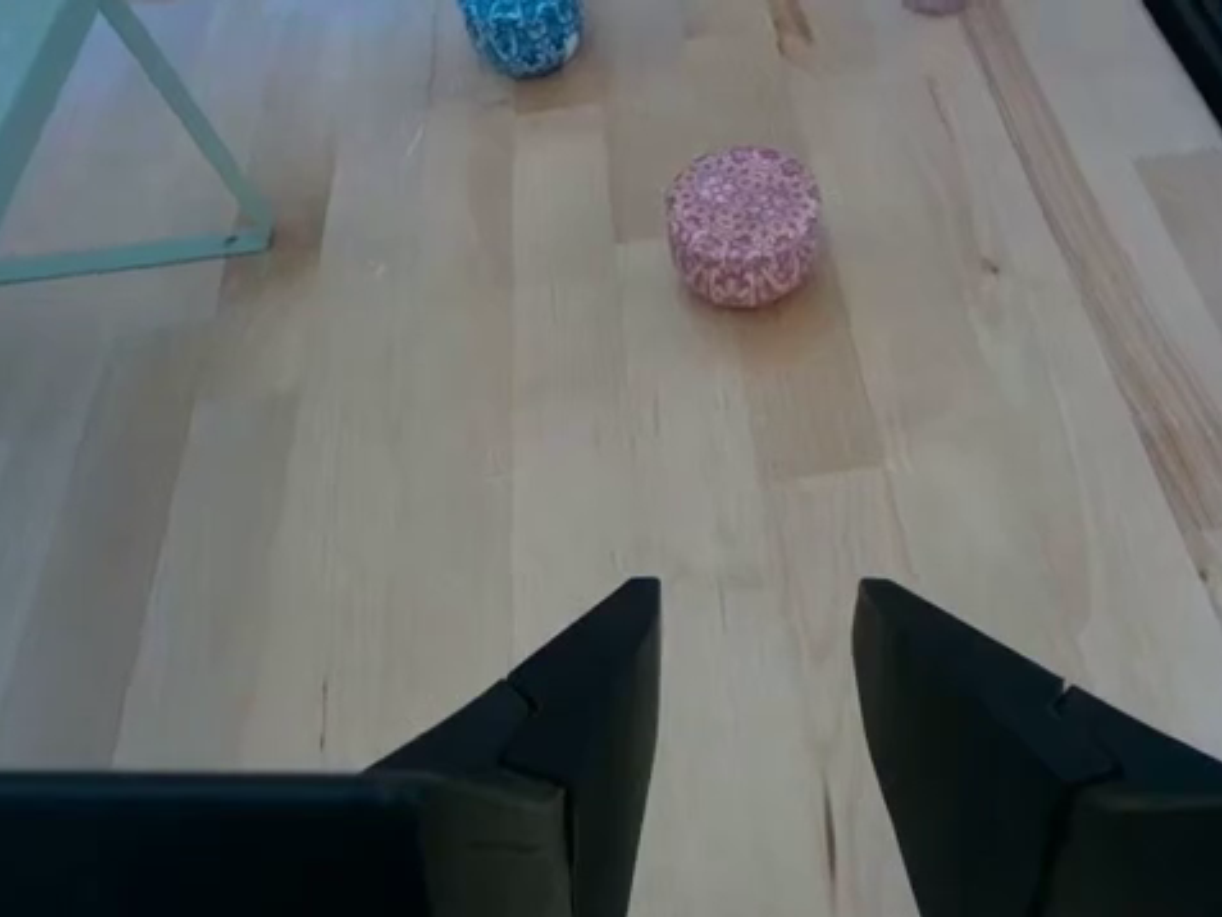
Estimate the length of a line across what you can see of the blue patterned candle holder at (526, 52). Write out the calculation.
Actual size ≈ 5.5 cm
Edge pixels: (472, 39), (577, 39)
Size in the image = 577 - 472 = 105 px
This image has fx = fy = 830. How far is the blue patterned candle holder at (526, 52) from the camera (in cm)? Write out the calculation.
Distance from the camera = focal length × actual size / size in the image = 830 × 5.5 / 105 = 43.5 cm
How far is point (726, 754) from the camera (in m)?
0.27
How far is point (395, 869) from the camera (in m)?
0.04
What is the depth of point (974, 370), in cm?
33.1
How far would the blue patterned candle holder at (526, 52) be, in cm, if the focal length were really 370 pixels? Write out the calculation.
Distance from the camera = focal length × actual size / size in the image = 370 × 5.5 / 105 = 19.4 cm
